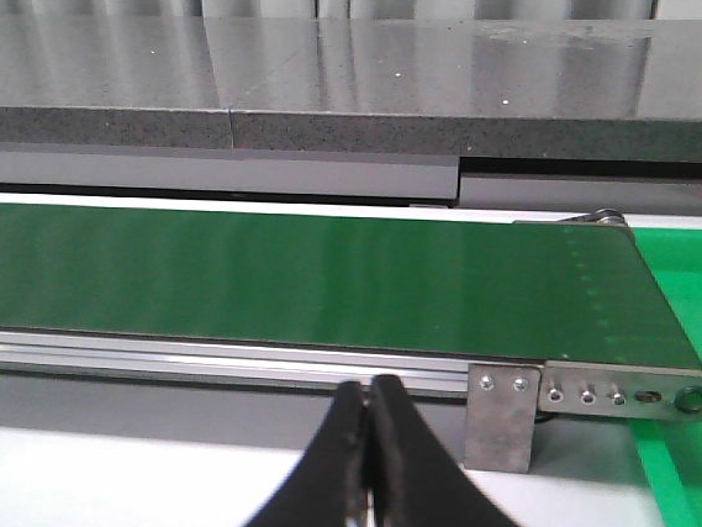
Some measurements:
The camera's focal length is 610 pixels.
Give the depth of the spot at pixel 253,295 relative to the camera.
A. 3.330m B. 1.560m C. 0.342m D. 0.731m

C

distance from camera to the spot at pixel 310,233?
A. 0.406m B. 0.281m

A

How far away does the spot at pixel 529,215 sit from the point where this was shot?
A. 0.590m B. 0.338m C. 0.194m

A

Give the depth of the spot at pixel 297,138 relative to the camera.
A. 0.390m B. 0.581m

B

